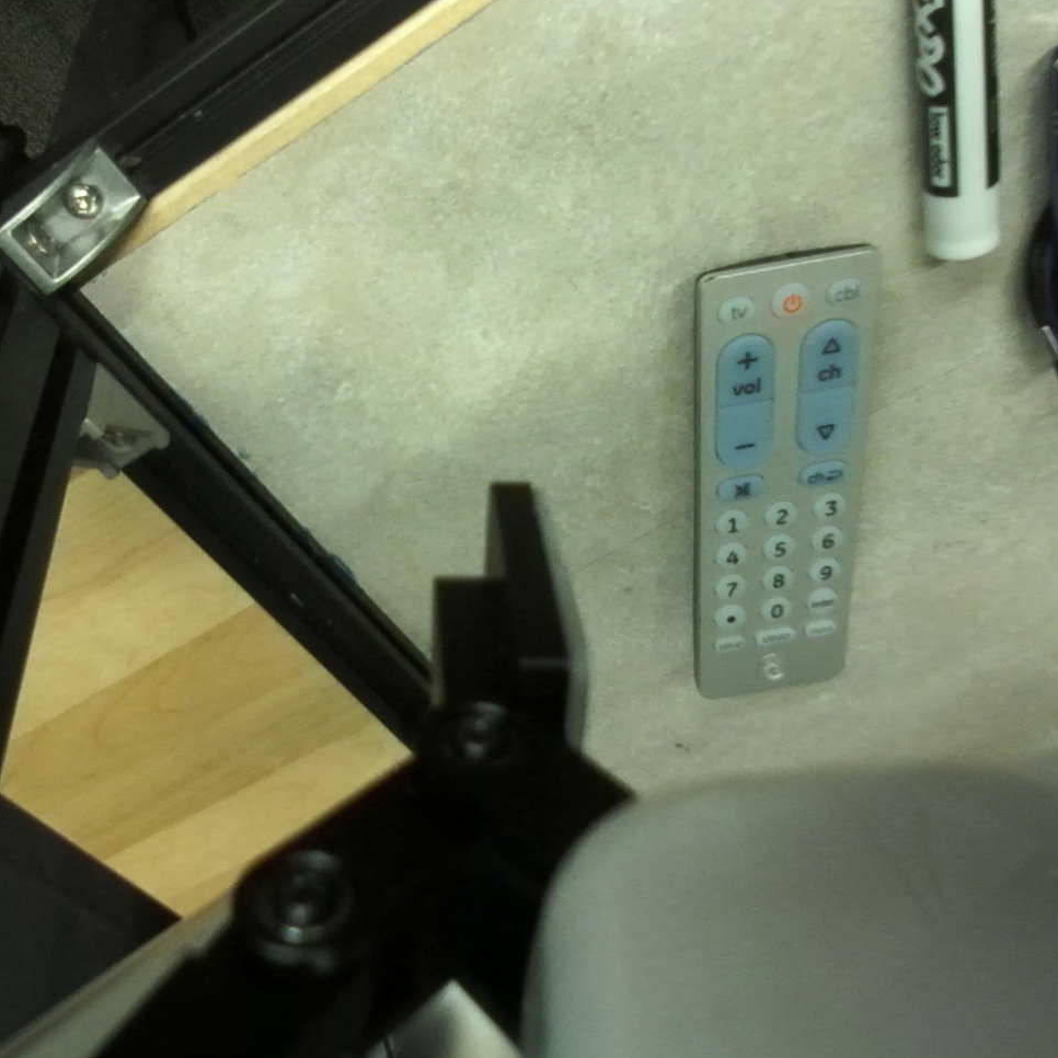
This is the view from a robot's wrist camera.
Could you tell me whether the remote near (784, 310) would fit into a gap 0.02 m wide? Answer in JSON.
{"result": false}

